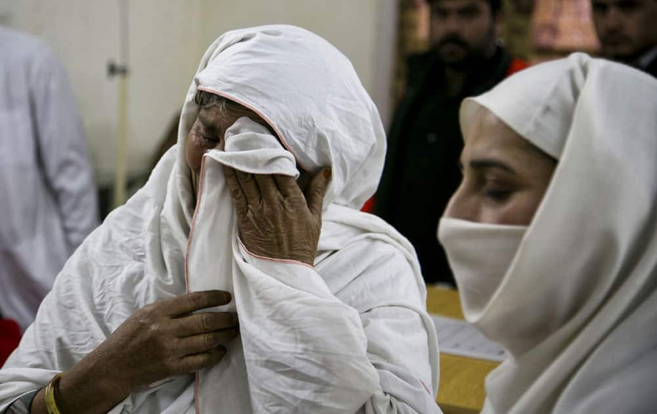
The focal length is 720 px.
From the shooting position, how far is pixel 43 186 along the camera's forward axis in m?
3.57

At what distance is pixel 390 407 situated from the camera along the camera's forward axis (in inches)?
53.0

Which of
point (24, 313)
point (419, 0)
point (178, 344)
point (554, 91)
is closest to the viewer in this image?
point (554, 91)

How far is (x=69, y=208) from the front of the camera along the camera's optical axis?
359cm

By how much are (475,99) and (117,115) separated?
3.38 m

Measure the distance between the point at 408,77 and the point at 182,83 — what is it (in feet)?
4.93

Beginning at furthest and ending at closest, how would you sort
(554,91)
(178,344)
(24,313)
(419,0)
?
(419,0) → (24,313) → (178,344) → (554,91)

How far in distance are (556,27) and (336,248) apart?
3100mm

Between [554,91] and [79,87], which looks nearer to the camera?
[554,91]

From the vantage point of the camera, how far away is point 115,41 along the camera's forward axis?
13.3ft

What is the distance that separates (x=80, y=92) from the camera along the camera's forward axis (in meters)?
3.95

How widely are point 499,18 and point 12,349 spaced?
98.1 inches

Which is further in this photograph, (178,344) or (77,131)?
(77,131)

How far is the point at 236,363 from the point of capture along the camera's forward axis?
1.43 meters

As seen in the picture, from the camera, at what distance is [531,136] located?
3.31 feet

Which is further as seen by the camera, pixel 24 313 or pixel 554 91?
pixel 24 313

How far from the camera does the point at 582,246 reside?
95 cm

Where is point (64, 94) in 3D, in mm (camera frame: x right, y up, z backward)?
(-1308, 557, -3568)

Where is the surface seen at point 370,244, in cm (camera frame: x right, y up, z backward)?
(9, -8, -160)

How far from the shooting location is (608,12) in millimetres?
2955

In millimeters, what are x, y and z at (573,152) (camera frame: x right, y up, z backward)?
(321, 72, -943)

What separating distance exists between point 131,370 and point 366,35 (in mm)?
3348

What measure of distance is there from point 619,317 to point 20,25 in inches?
139
